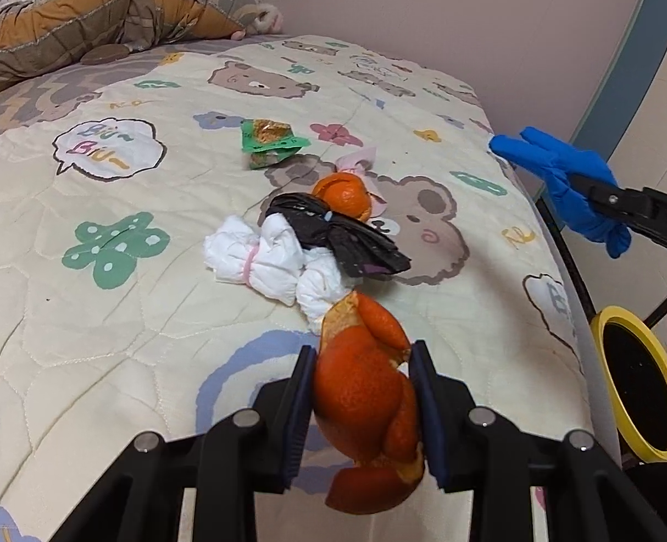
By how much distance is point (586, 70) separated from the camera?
1.130 metres

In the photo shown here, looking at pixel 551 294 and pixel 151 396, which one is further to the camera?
pixel 551 294

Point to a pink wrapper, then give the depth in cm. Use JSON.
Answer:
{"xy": [356, 161], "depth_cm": 37.4}

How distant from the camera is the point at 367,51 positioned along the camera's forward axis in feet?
4.250

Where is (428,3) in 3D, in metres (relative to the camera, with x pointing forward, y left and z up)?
(1.190, -0.419, 1.280)

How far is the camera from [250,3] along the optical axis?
106.9 centimetres

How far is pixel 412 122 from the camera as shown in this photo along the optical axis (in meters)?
0.629

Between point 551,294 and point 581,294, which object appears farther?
point 581,294

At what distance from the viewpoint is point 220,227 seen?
0.841ft

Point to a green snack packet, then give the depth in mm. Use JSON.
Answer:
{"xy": [268, 142], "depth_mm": 360}

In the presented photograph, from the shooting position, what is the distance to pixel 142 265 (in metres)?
0.222

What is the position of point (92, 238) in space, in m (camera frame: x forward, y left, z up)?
(0.226, 0.200, 0.026)

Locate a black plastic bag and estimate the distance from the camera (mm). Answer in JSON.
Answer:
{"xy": [340, 233], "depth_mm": 235}

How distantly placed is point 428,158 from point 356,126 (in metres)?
0.134

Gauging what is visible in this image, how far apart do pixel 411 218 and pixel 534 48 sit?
5.237ft

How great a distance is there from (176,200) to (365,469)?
0.287 m

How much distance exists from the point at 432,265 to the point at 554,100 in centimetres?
169.4

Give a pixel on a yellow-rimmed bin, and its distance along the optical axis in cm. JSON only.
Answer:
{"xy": [637, 387], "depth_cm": 39.5}

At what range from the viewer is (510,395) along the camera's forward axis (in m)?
0.214

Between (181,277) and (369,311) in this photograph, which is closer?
(369,311)

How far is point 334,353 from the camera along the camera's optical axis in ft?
0.336
